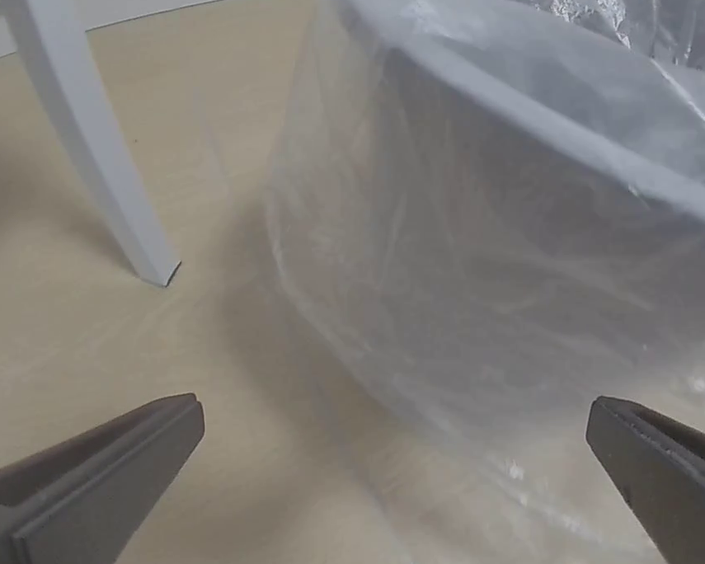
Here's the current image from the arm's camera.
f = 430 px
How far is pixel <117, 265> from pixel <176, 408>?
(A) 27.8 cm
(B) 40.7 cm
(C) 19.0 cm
A
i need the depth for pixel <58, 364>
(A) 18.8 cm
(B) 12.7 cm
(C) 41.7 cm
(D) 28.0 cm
D
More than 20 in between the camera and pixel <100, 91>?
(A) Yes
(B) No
B
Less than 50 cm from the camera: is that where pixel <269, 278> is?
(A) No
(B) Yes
B
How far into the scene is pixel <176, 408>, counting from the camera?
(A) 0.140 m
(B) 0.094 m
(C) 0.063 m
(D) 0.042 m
B
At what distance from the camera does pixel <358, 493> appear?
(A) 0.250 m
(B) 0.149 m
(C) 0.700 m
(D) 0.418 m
A
